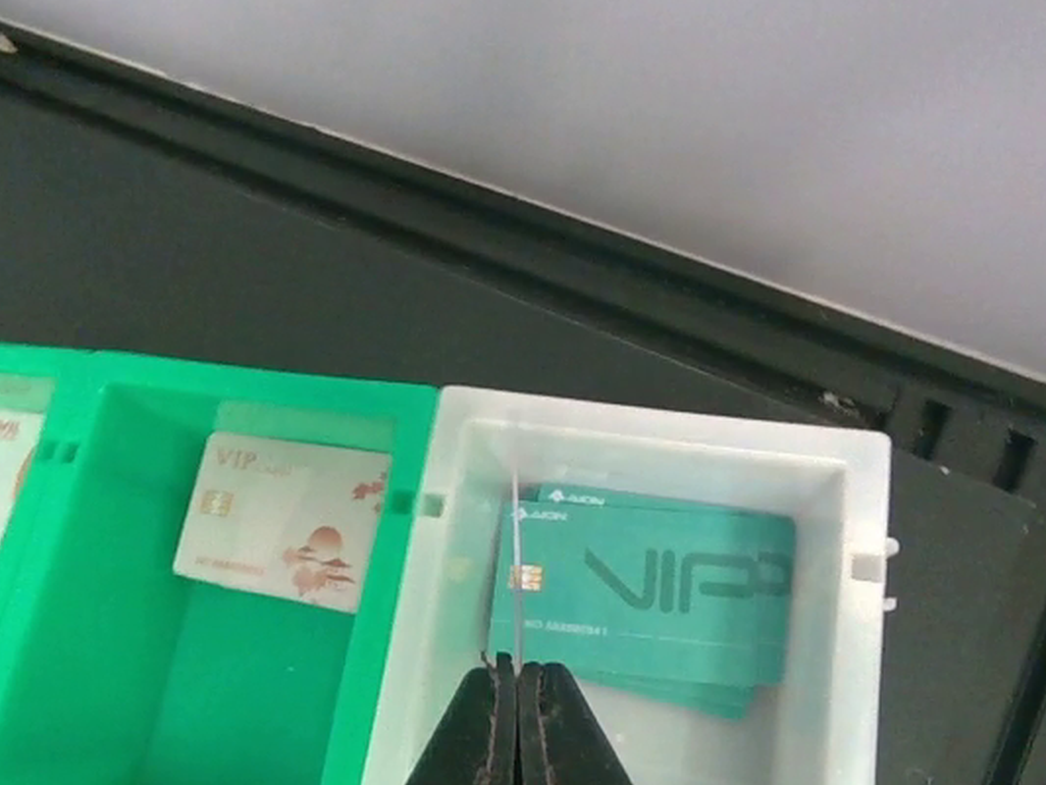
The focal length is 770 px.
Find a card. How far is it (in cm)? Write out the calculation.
Location: (281, 519)
Edge pixels: (266, 593), (297, 445)
Span in pixels = sqrt((297 - 266)^2 + (593 - 445)^2) = 151 px
Actual span ≈ 5.2 cm
Depth = focal length * actual span / span in pixels = 770 * 5.2 / 151 = 26.5 cm
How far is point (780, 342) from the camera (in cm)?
30.8
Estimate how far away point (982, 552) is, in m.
0.25
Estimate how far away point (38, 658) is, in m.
0.23
